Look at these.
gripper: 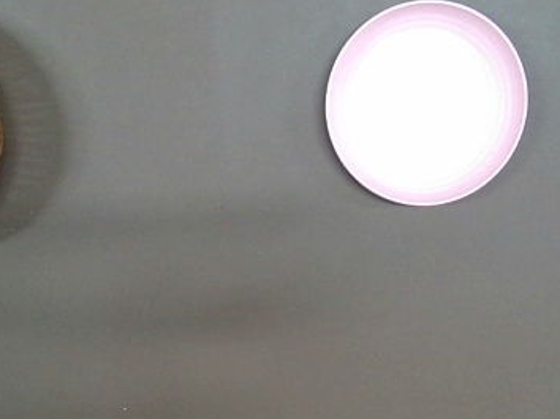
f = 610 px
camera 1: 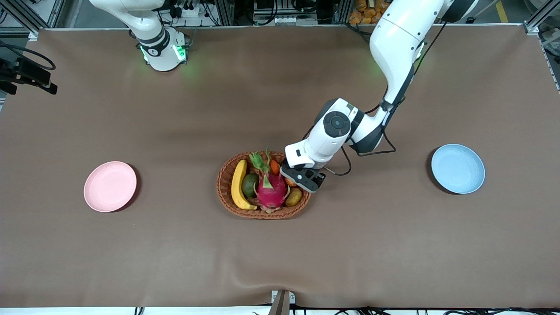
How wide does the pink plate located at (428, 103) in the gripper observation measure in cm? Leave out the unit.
19.9
